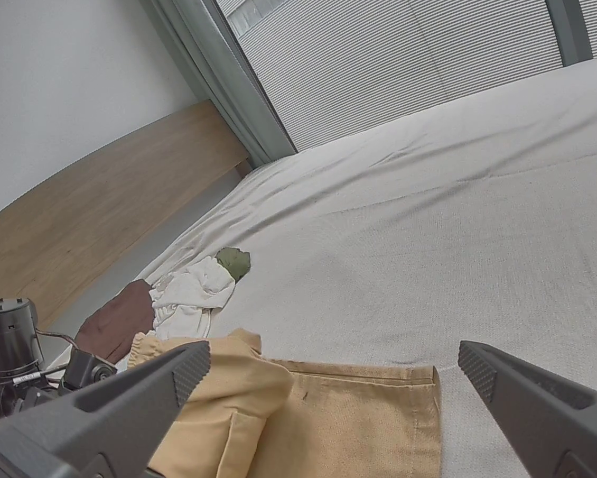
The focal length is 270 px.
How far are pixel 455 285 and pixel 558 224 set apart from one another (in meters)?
0.143

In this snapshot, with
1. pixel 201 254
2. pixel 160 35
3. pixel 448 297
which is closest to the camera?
pixel 448 297

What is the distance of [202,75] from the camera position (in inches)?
47.30

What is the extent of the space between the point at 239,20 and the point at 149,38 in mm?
498

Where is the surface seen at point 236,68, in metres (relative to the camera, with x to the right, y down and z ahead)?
(-0.313, -0.799, 1.155)

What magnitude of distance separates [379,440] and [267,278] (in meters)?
0.342

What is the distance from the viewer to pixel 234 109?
1293mm

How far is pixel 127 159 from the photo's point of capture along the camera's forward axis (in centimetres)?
100.3

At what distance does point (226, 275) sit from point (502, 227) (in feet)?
1.570

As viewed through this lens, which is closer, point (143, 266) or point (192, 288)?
point (192, 288)

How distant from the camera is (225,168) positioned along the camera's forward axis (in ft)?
4.454

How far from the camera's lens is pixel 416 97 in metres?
0.996

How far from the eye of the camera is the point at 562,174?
0.269 meters

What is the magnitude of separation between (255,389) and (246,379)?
0.46 inches

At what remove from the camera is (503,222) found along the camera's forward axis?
28.3cm

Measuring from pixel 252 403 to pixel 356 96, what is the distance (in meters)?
1.232

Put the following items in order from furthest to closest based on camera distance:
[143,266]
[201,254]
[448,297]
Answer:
1. [143,266]
2. [201,254]
3. [448,297]

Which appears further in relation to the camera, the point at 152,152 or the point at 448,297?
the point at 152,152

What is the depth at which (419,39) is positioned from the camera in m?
0.850

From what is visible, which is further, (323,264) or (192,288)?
(192,288)

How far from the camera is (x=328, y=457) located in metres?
0.194

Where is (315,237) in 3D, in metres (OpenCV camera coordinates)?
(0.031, -0.002, 0.518)

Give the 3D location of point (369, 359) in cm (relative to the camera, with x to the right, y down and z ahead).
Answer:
(6.8, 12.2, 25.9)
